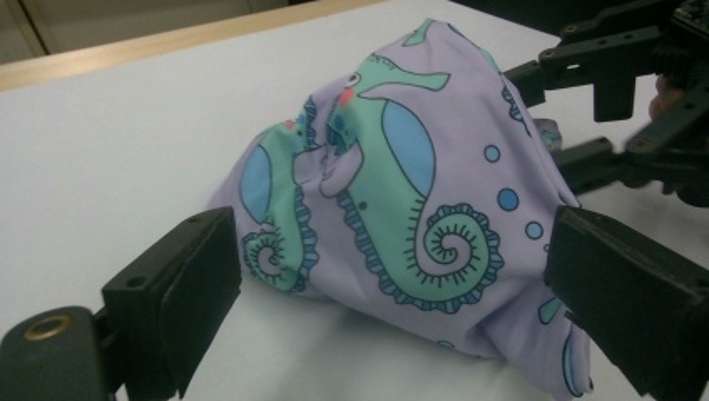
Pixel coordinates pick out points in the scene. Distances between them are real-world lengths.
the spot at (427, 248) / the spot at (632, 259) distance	0.065 meters.
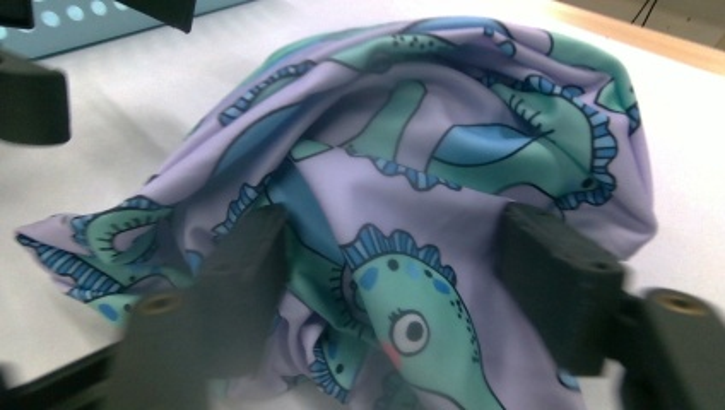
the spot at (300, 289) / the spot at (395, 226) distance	0.027 meters.
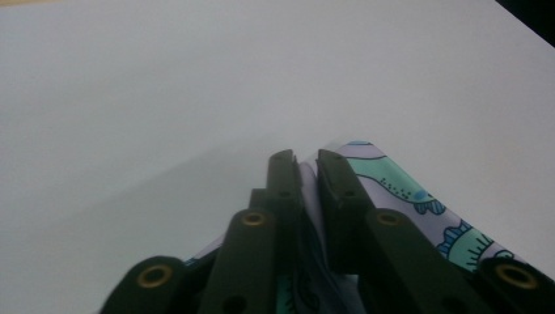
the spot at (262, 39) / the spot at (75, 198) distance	0.141 meters.
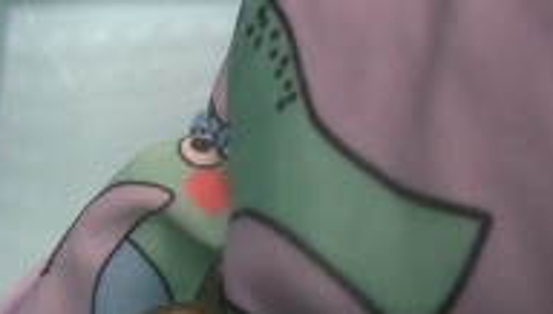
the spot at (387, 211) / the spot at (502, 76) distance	0.019 meters.
